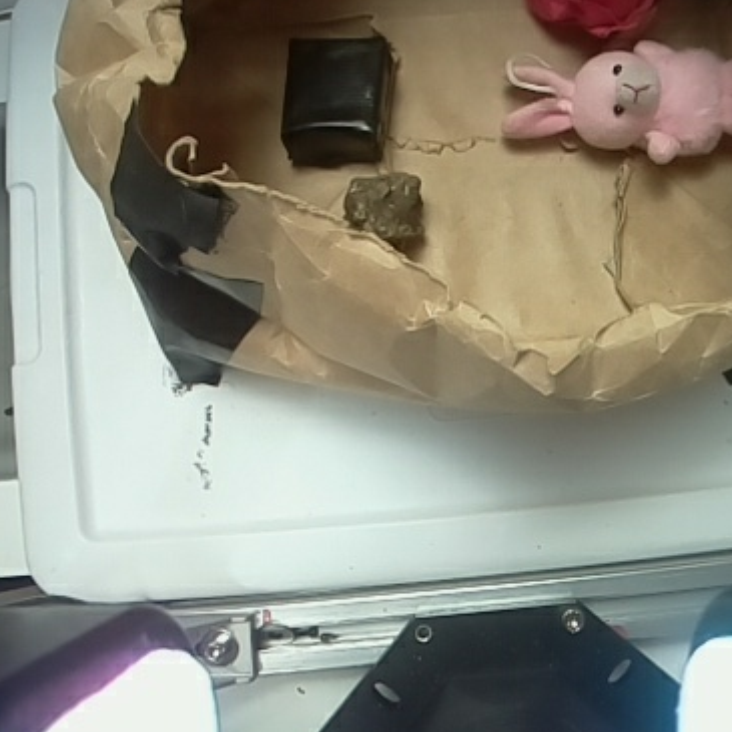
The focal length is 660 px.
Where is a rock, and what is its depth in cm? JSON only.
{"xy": [384, 205], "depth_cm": 26.0}
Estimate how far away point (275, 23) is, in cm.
29.5
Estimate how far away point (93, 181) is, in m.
0.193
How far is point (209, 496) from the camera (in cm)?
28.6
